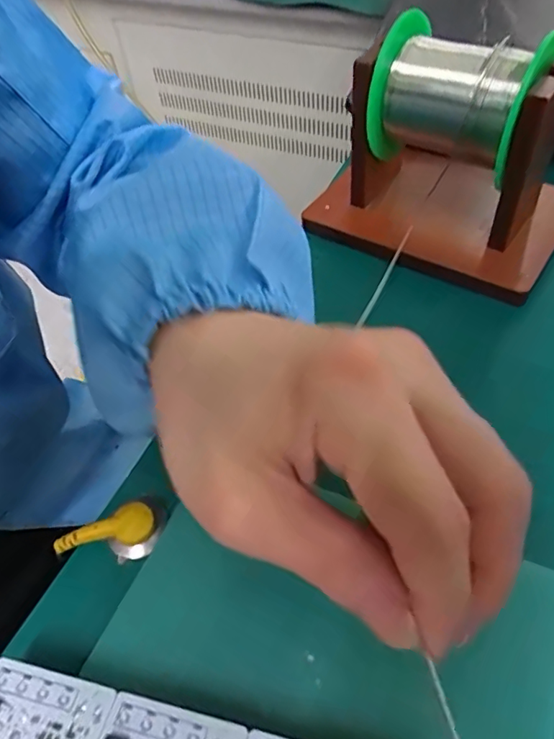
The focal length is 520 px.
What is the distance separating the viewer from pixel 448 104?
25.6 centimetres

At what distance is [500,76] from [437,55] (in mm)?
34

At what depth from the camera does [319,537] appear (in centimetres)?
13.7

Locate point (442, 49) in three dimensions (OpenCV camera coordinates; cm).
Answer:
(8.1, -15.6, 25.5)

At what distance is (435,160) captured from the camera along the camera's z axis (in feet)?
1.102

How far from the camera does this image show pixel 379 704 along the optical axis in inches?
6.27

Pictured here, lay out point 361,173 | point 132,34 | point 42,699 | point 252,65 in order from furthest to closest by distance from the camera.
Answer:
point 132,34
point 252,65
point 361,173
point 42,699

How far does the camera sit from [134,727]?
0.150 meters

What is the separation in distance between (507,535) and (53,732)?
0.466 ft

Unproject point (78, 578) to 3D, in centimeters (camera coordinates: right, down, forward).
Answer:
(-7.8, 8.2, 20.4)

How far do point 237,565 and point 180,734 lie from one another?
5.3 centimetres

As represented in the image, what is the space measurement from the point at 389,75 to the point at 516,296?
0.425ft

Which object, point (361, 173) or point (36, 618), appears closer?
point (36, 618)

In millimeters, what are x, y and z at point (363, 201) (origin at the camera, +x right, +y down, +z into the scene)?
(53, -102, 317)

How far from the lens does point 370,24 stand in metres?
0.641

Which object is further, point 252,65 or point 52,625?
point 252,65

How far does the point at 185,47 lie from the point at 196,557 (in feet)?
3.078

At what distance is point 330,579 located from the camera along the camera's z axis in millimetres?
138

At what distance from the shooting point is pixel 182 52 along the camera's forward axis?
2.959ft

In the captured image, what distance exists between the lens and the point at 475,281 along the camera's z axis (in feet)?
0.884

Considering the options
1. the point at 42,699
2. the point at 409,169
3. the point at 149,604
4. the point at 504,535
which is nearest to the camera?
the point at 504,535

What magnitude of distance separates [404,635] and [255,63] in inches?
35.05

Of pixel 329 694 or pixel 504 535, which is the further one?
pixel 329 694
